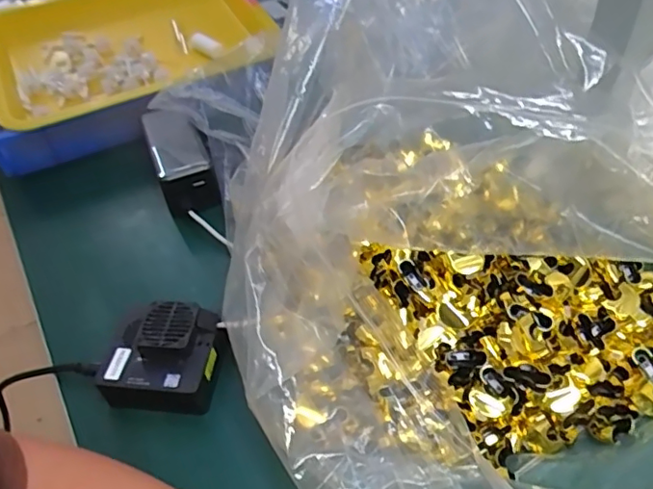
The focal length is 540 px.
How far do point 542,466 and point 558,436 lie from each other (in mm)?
30

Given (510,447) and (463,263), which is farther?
(463,263)

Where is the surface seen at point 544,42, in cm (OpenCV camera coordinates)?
(14.7, -13.6, 36.7)

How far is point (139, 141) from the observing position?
24.15 inches

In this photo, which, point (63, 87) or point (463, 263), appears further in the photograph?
point (63, 87)

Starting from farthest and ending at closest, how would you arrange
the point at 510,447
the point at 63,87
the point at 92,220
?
1. the point at 63,87
2. the point at 92,220
3. the point at 510,447

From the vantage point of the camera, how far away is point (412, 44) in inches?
19.54

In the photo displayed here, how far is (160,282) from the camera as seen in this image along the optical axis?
49.2cm

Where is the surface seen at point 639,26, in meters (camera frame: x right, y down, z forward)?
(0.206, -0.144, 0.358)

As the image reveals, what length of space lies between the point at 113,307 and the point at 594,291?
39.8 cm

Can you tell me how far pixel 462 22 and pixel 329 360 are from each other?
0.34 metres

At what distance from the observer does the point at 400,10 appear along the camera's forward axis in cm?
50.7

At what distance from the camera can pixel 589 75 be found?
1.216ft

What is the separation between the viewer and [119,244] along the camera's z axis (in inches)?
21.24

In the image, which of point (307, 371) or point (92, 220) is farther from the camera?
point (92, 220)

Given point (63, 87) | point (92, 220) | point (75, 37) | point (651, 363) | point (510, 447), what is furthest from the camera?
point (75, 37)

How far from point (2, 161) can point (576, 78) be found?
1.830ft

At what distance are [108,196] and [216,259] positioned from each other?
169 mm

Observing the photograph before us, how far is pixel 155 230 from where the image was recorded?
0.54 meters

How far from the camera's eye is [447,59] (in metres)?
0.49

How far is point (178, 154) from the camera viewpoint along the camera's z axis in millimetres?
599

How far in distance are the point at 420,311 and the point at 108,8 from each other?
64.7 centimetres

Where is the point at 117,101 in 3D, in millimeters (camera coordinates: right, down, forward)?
(-232, -159, 607)
